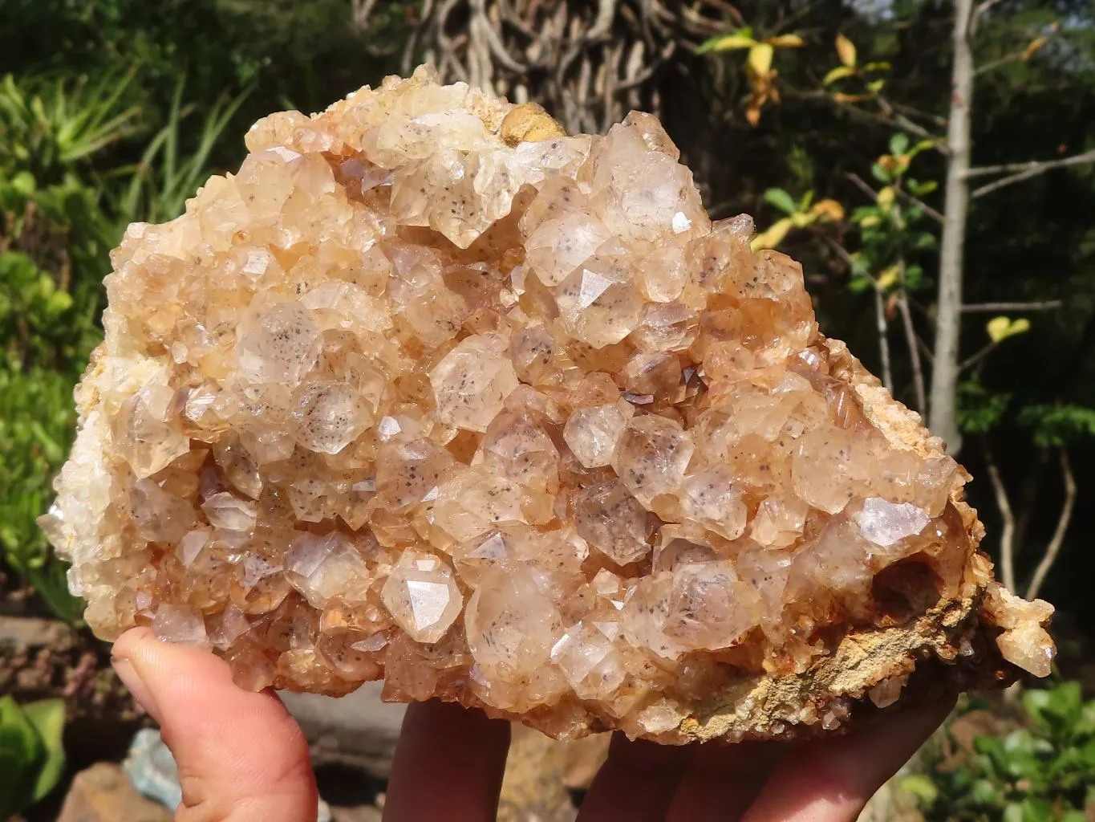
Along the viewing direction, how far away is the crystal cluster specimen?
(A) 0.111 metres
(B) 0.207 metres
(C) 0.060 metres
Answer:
(B) 0.207 metres
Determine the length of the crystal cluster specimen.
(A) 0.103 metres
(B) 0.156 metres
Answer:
(B) 0.156 metres
